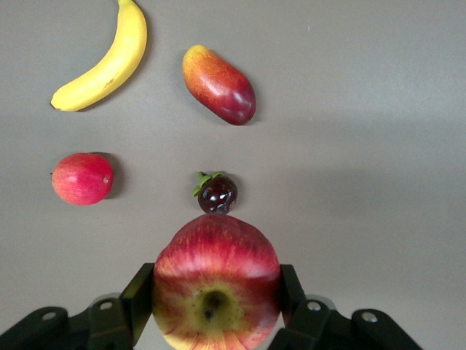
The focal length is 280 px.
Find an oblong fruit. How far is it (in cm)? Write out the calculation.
Pixel: (214, 82)
Endpoints: (183, 59), (254, 112)
Apparent size = √((254 - 183)² + (112 - 59)²) = 89 px
Physical size ≈ 11.6 cm
Distance = focal length × physical size / apparent size = 280 × 11.6 / 89 = 36.5 cm
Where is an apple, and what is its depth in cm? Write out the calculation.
Pixel: (215, 300)
Endpoints: (153, 281), (279, 281)
Apparent size = 279 - 153 = 126 px
Physical size ≈ 6.2 cm
Distance = focal length × physical size / apparent size = 280 × 6.2 / 126 = 13.8 cm
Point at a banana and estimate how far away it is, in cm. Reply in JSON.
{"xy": [105, 76], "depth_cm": 37.8}
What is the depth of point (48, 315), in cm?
10.2
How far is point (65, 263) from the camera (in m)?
0.49
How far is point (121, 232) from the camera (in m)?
0.47
